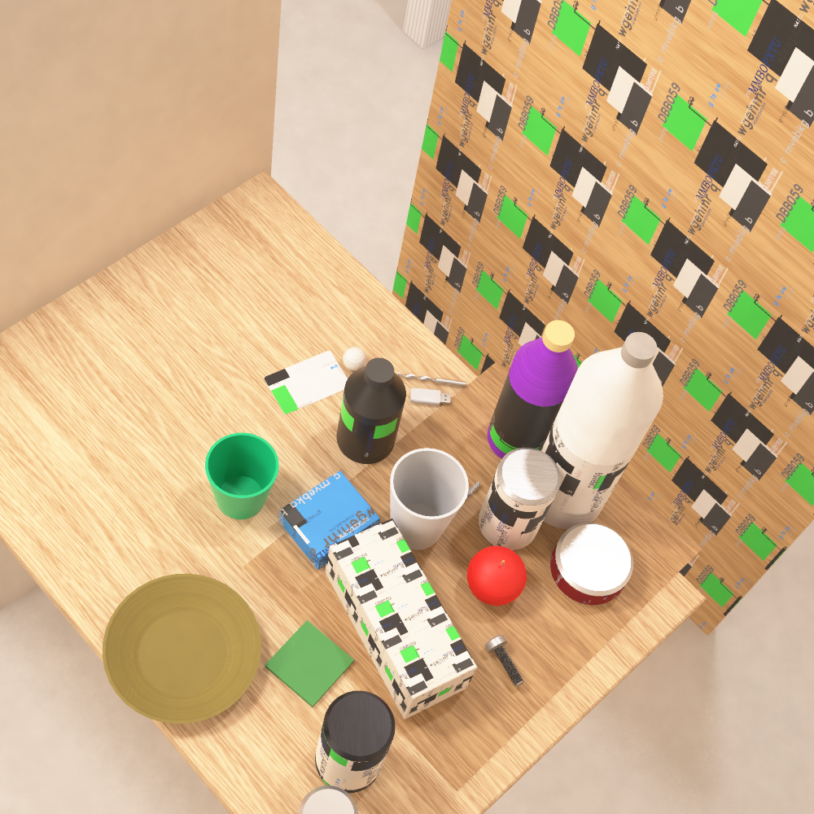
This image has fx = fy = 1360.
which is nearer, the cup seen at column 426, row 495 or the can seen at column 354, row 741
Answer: The can.
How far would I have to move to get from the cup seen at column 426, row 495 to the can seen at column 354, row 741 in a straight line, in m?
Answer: 0.33 m.
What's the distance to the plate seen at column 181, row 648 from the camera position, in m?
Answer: 1.37 m.
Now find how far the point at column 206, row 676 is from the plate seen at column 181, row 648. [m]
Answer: 0.04 m.
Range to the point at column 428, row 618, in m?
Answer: 1.35 m.
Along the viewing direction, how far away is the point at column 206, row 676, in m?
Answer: 1.36 m.
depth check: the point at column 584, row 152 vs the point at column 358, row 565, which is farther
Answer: The point at column 584, row 152.
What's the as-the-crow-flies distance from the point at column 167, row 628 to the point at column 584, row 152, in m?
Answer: 0.81 m.
